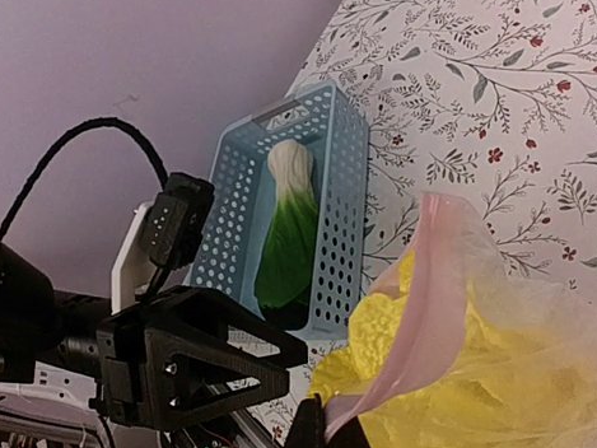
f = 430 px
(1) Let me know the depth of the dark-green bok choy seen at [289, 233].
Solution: 18.1 inches
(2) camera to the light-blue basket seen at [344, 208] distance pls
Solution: 17.7 inches
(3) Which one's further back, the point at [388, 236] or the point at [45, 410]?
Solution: The point at [45, 410]
